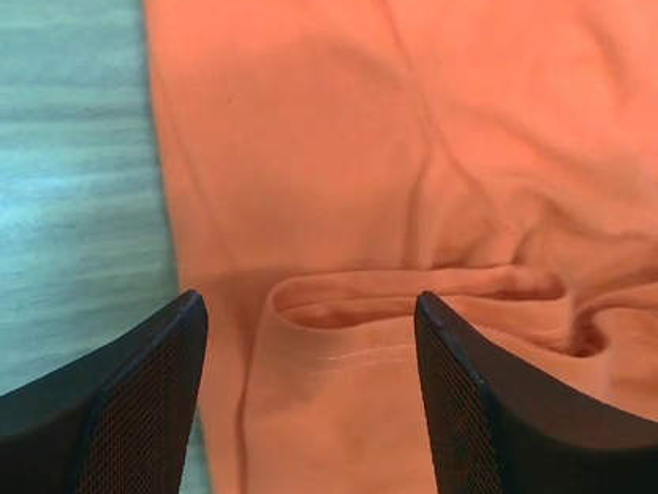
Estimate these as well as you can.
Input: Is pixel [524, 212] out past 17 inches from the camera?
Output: no
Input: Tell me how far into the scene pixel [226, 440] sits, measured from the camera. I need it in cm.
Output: 19.5 centimetres
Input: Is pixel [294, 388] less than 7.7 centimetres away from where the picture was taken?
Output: no
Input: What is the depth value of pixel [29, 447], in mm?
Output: 66 millimetres
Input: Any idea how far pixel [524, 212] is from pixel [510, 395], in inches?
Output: 5.1 inches
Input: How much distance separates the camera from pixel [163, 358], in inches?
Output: 4.5 inches
